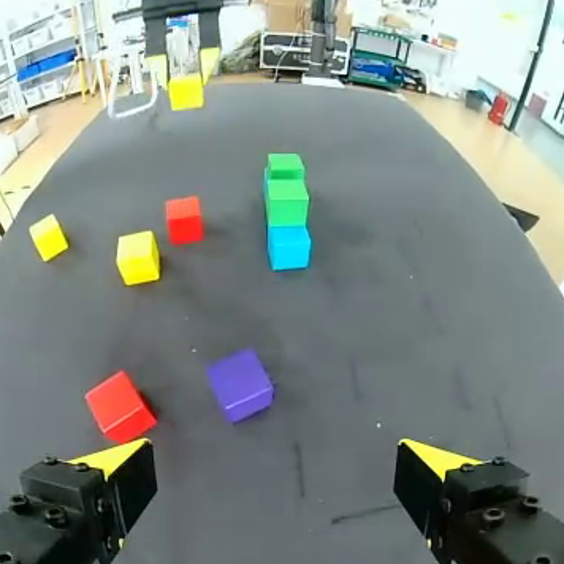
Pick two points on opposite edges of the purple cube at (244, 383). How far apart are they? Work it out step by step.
Real size ≈ 3.1 cm
Opposite edges: (217, 397), (266, 374)
Size in pixels = √((266 - 217)² + (397 - 374)²) = 54 px
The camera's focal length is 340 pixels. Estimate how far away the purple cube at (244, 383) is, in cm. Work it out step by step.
Distance from the camera = focal length · real size / size in pixels = 340 · 3.1 / 54 = 19.5 cm
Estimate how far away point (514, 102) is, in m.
2.975
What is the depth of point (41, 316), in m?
0.237
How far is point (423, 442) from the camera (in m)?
0.202
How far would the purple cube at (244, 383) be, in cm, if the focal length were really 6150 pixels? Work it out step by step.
Distance from the camera = focal length · real size / size in pixels = 6150 · 3.1 / 54 = 353.1 cm
